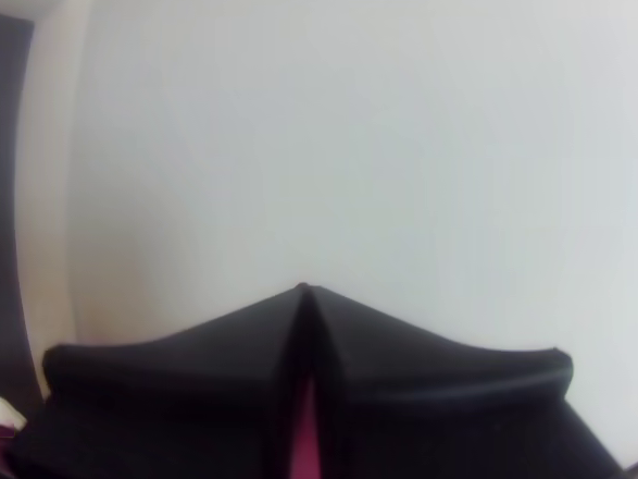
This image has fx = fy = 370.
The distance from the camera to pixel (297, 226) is 22 in.
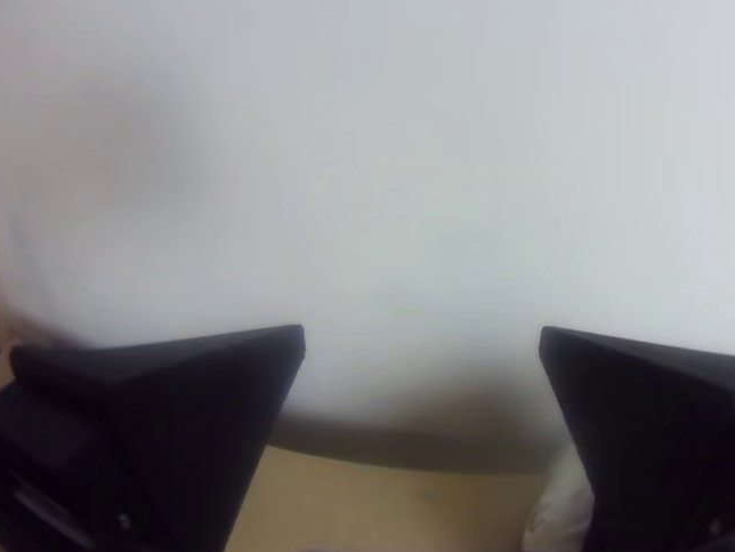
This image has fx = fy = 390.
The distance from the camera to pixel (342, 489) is 17 in.
